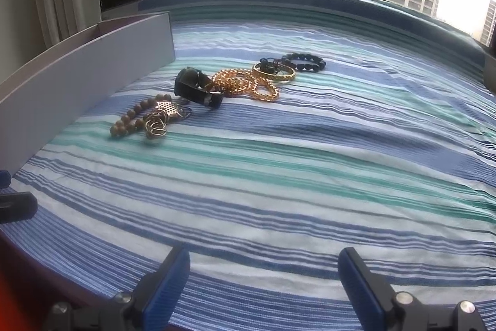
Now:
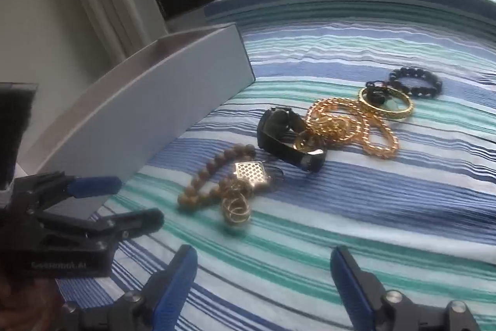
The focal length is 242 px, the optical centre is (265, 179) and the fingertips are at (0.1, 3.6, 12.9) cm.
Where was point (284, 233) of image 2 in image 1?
[190, 141]
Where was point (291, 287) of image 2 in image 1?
[194, 170]
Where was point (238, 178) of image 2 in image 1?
[158, 110]
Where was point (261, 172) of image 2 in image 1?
[175, 108]
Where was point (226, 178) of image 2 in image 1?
[148, 114]
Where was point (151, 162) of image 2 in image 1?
[86, 114]
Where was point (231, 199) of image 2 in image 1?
[152, 121]
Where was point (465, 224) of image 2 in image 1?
[329, 135]
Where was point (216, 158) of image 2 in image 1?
[141, 103]
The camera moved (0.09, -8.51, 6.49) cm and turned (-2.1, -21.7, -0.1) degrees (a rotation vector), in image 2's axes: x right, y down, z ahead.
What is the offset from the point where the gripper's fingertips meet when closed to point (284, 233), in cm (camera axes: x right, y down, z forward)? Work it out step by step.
Match in image 1: (190, 141)
Lens distortion: small
Without the rotation = (190, 141) rotated by (2.1, 21.7, 0.1) degrees = (284, 134)
Shift in y = 134 - 233 = -99 px
Pixels from centre = 134 - 179 = -45 px
Depth = (focal length · move down - pixels from centre · move ahead) / shift = (242 · (-8.51) - (-45) · 6.49) / (-99) = (-2059.42 - (-292.05)) / (-99) = -1767.37 / (-99) = 17.9 cm
Right of the camera = (x - centre x) · depth / focal length = (284 - 265) · 17.9 / 242 = 1.4 cm
Down from the camera = (y - centre y) · depth / focal length = (233 - 179) · 17.9 / 242 = 4.0 cm
From the fingertips = (right, down, depth) - fingertips = (1.4, 4.0, 17.9) - (0.1, 3.6, 12.9) = (1.3, 0.4, 5.0) cm
Between the fingers? no
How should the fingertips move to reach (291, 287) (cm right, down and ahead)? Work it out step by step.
Match in image 1: (194, 170)
Lens distortion: small
Without the rotation = (194, 170) rotated by (2.1, 21.7, 0.1) degrees = (288, 161)
Shift in y = 161 - 287 = -126 px
Pixels from centre = 161 - 179 = -18 px
Depth = (focal length · move down - pixels from centre · move ahead) / shift = (242 · (-8.51) - (-18) · 6.49) / (-126) = (-2059.42 - (-116.82)) / (-126) = -1942.6 / (-126) = 15.4 cm
Right of the camera ≈ 1.8 cm
Down from the camera ≈ 7.4 cm
From the fingertips = (right, down, depth) - fingertips = (1.8, 7.4, 15.4) - (0.1, 3.6, 12.9) = (1.7, 3.8, 2.5) cm
Between the fingers? no
